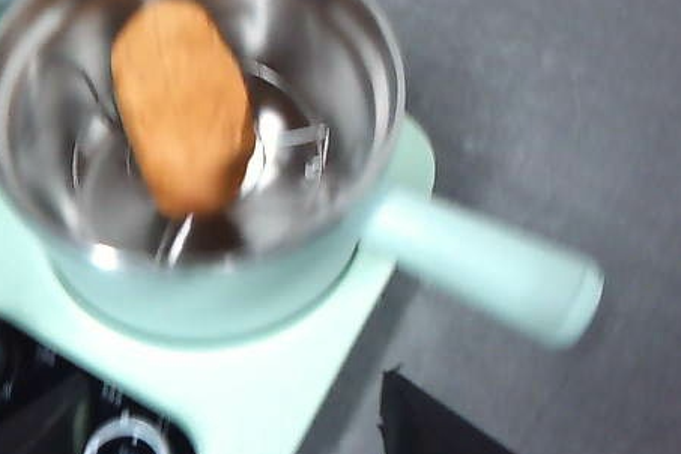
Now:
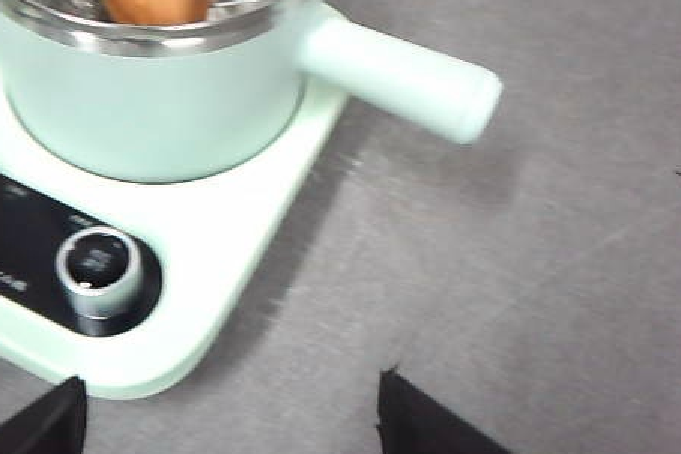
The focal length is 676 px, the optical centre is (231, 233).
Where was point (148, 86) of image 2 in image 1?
[179, 290]
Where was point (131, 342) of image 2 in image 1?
out of view
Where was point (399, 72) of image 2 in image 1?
[474, 265]
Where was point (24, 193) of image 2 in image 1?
[54, 361]
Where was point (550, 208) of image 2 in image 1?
[653, 348]
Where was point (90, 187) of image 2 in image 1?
[124, 352]
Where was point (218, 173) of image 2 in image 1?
[265, 334]
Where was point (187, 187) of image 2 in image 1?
[229, 351]
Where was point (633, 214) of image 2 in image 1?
out of view
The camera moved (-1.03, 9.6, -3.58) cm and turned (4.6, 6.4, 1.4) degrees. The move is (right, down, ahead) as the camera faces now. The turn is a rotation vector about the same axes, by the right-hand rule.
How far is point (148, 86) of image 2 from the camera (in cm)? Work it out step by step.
Same point in image 1: (179, 290)
Lens distortion: small
With the camera's turn undone = (179, 290) rotated by (-4.6, -6.4, -1.4) degrees = (103, 349)
Parallax in y = 349 - 86 = 263 px
Pixels from centre = 349 - 233 = 116 px
Depth = (focal length * move down - pixels from centre * move ahead) / parallax = (676 * 9.6 - 116 * (-3.58)) / 263 = (6489.6 - (-415.28)) / 263 = 6904.88 / 263 = 26.3 cm
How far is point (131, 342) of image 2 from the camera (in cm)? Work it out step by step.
Same point in image 1: out of view, so can't triangulate
Estimated depth ≈ 27.7 cm
